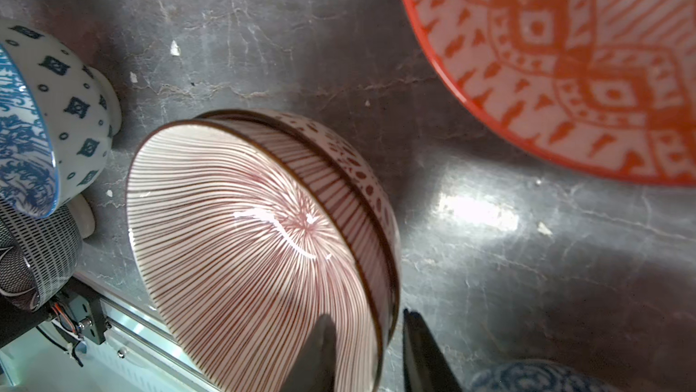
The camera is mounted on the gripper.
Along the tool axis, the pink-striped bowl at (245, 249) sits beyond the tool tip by 5 cm.
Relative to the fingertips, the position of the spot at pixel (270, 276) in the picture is higher.
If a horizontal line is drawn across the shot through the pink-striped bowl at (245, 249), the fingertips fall below it.
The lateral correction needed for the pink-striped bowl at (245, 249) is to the left.
